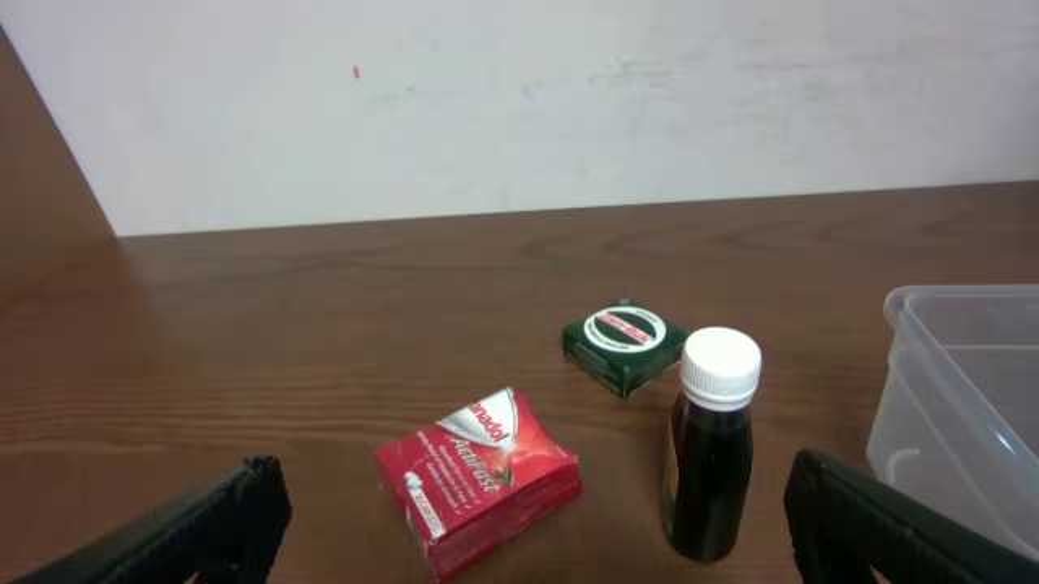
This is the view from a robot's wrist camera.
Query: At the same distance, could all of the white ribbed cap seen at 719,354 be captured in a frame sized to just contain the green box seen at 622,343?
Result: Yes
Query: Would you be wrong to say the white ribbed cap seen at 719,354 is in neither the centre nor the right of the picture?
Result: Yes
